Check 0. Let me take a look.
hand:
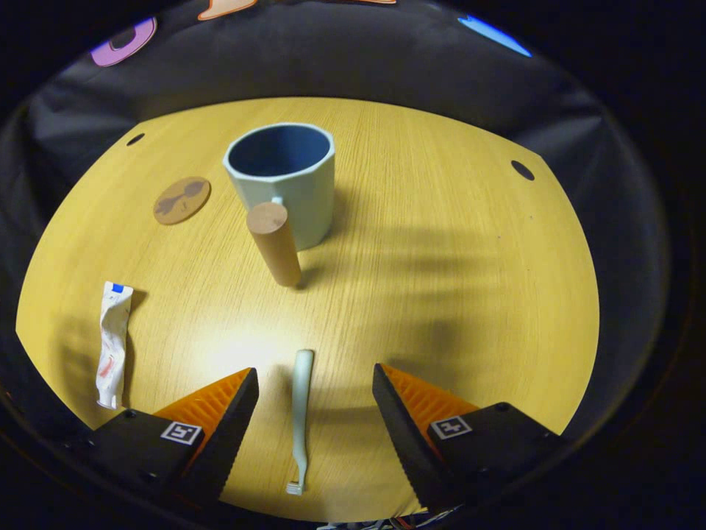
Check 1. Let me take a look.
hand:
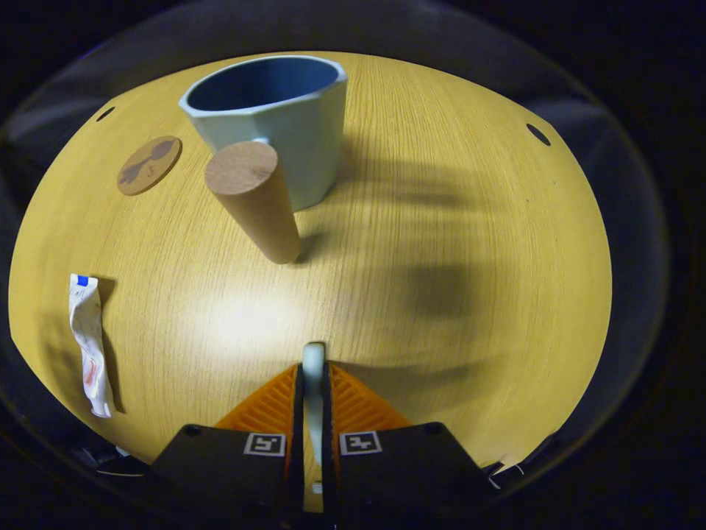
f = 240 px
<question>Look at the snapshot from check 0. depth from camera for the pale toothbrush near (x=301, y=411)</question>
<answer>Roughly 13.8 cm.</answer>
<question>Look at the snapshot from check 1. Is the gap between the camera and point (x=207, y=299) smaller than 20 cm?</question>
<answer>Yes.</answer>
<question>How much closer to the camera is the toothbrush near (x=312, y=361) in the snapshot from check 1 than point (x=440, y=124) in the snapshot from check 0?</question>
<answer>21.6 cm.</answer>
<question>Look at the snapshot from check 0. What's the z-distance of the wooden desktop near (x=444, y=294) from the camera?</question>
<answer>Roughly 19.5 cm.</answer>
